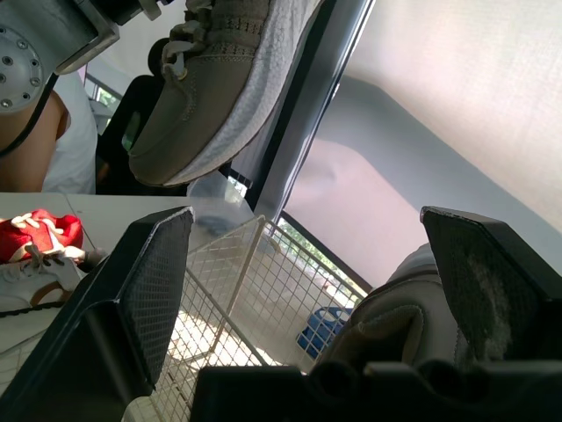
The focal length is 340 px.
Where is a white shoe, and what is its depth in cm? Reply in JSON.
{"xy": [41, 281], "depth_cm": 40.8}
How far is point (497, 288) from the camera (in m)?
0.068
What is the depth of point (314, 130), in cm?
115.5
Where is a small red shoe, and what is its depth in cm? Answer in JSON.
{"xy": [51, 233], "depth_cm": 46.8}
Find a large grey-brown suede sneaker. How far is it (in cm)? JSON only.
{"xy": [234, 47], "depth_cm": 19.5}
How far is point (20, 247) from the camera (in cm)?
45.2
